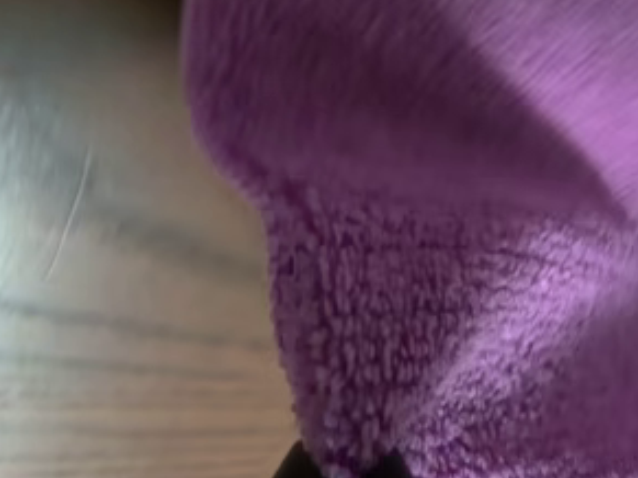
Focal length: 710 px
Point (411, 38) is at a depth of 4.6 inches.
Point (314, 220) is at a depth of 4.6 inches.
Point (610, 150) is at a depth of 5.9 inches.
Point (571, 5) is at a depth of 4.9 inches.
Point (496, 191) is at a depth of 5.4 inches.
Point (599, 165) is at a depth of 5.9 inches.
